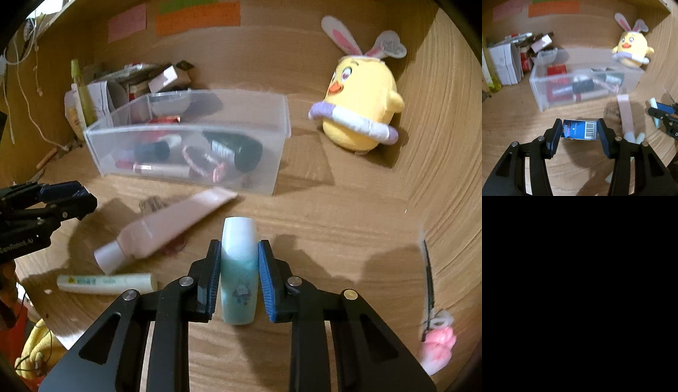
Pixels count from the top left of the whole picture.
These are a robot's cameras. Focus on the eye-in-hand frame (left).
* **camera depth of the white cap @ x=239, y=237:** 10.9 cm
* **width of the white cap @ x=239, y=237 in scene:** 2.1 cm
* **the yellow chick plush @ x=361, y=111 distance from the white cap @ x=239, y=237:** 24.4 cm
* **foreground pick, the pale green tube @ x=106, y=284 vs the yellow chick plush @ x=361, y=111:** the pale green tube
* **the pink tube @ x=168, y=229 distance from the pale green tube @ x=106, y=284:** 7.2 cm
